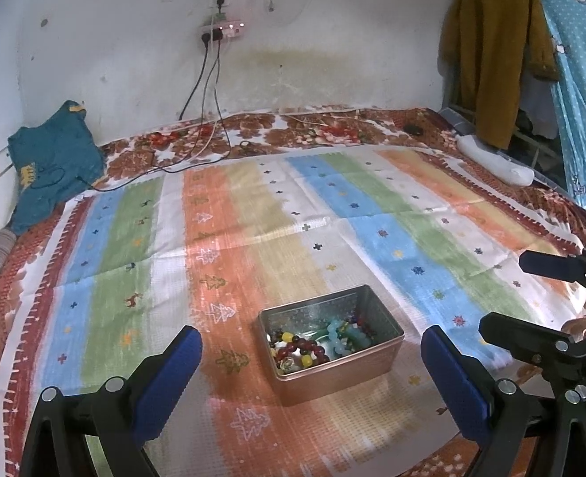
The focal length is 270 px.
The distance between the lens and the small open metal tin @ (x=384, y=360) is 26cm.
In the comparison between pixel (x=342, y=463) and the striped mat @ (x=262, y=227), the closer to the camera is pixel (x=342, y=463).
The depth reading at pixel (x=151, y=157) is 83cm.
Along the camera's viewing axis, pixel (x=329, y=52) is 98cm out.
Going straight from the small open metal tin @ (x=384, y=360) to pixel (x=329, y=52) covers 119cm.
